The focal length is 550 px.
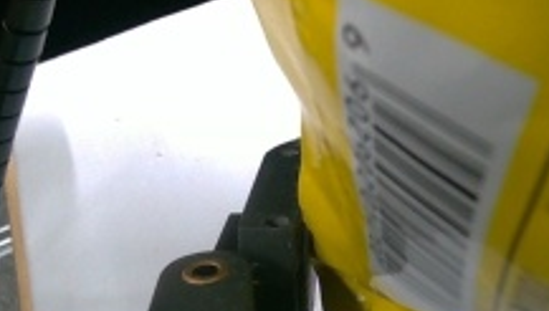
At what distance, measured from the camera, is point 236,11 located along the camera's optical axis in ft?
1.232

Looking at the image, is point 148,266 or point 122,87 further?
point 122,87

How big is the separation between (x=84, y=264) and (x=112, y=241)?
15 millimetres

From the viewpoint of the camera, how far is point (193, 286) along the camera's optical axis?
0.073 m

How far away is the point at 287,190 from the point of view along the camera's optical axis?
0.094 m

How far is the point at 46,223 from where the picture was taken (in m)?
0.276

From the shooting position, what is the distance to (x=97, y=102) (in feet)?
1.104

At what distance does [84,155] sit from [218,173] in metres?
0.079

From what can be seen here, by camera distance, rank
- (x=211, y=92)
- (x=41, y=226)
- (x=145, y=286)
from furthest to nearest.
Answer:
1. (x=211, y=92)
2. (x=41, y=226)
3. (x=145, y=286)

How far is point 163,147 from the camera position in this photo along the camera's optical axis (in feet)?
0.970

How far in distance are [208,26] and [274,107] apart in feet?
0.331

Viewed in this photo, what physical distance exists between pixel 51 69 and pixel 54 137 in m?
0.070

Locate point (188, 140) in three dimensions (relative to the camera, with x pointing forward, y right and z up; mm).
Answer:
(296, -43, 8)

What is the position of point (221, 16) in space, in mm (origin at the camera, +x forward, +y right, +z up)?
(374, -34, 93)

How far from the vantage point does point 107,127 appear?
0.317 metres

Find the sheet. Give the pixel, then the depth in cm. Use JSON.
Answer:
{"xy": [158, 92], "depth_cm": 33.1}

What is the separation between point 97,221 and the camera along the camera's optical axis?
0.887 ft
